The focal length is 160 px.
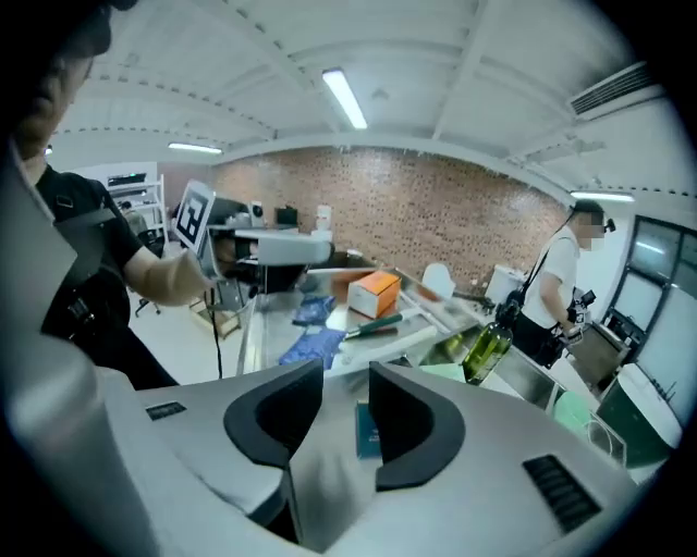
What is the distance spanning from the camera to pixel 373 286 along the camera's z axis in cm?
44.9

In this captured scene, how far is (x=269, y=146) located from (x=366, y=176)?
2.994 meters

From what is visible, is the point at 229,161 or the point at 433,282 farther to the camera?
the point at 229,161

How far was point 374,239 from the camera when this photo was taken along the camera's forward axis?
377.4cm

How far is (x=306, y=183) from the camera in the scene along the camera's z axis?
12.373ft

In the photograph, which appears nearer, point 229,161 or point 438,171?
point 438,171

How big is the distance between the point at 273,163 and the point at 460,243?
17.193ft

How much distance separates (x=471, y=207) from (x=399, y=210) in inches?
63.61

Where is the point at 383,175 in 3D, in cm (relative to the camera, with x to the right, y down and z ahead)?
(88.3, -231.0, 320.6)

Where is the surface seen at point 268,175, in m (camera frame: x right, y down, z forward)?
(-2.179, -3.009, 3.999)

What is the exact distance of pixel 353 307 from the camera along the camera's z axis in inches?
18.62

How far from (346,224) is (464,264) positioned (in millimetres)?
2960

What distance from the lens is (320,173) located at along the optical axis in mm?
3587

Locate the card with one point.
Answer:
[368, 428]

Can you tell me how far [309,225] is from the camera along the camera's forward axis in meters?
4.143

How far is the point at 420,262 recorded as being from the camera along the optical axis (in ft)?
11.826

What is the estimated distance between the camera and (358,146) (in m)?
3.113
